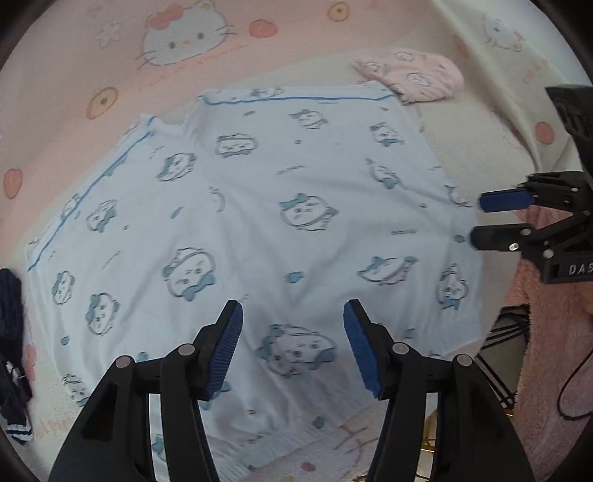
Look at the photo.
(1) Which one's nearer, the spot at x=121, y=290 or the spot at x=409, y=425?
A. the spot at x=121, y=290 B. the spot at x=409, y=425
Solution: B
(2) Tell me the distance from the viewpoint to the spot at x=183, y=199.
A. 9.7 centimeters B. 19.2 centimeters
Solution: B
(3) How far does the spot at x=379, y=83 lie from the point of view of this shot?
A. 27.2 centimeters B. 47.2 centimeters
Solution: A
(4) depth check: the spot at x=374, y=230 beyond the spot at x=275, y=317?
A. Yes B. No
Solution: A
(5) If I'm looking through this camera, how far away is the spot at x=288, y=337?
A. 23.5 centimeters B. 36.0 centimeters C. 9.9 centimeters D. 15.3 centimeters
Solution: D
